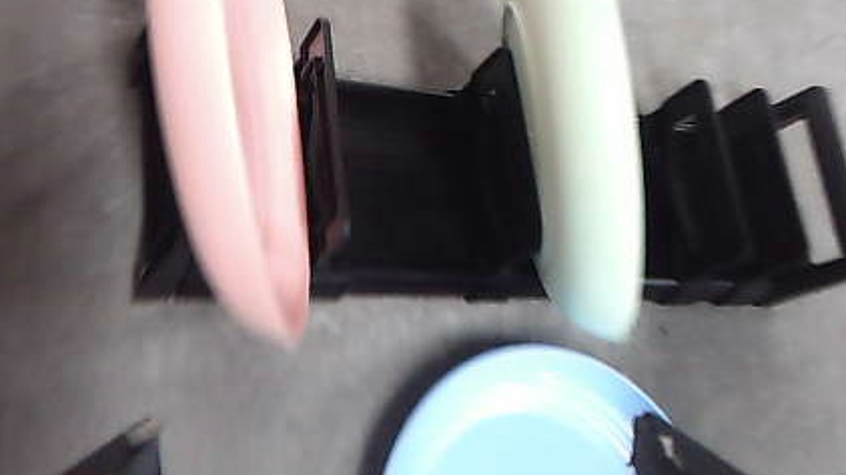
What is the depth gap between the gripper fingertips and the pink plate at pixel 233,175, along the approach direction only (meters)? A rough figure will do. 0.15 m
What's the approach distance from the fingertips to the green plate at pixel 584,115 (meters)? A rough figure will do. 0.22 m
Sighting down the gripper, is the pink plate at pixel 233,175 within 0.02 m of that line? no
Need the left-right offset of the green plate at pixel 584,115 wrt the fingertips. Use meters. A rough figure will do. 0.07 m right
